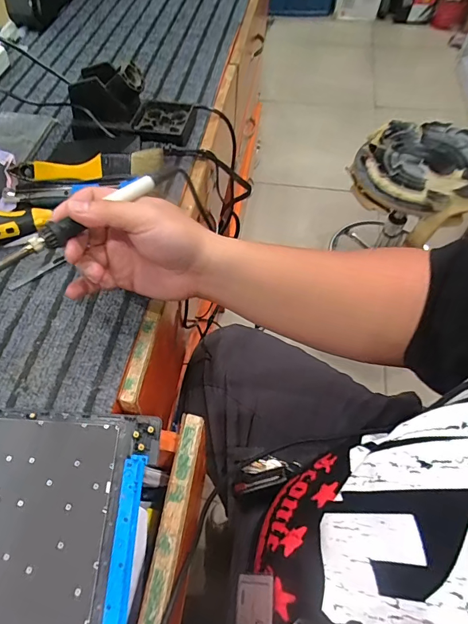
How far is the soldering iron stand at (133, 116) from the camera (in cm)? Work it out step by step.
Edge pixels: (69, 99), (194, 107)
Physical size ≈ 16.8 cm
Apparent size = √((194 - 69)² + (107 - 99)²) = 125 px
Focal length ≈ 400 px
Distance = focal length × physical size / apparent size = 400 × 16.8 / 125 = 53.8 cm
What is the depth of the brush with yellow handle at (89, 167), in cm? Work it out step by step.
Edge pixels: (15, 174), (164, 158)
Physical size ≈ 18.3 cm
Apparent size = √((164 - 15)² + (174 - 158)²) = 150 px
Distance = focal length × physical size / apparent size = 400 × 18.3 / 150 = 48.8 cm
